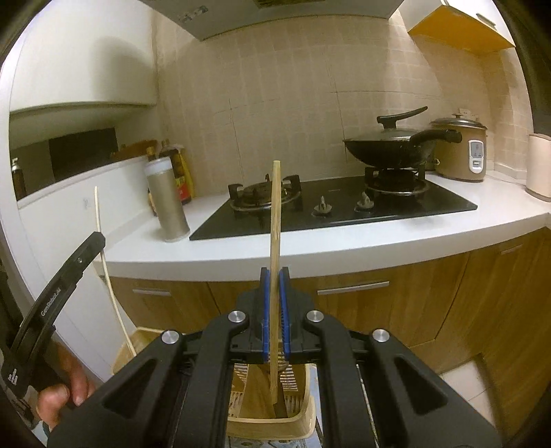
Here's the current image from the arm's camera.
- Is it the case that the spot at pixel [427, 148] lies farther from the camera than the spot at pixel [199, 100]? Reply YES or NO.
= NO.
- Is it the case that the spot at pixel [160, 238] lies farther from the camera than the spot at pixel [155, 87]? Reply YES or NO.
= NO.
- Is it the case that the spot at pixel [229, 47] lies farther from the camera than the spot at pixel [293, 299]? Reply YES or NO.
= YES.
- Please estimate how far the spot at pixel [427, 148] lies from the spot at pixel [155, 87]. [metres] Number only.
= 1.138
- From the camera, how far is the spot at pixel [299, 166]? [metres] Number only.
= 0.864
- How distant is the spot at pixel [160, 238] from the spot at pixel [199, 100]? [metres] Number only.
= 0.651
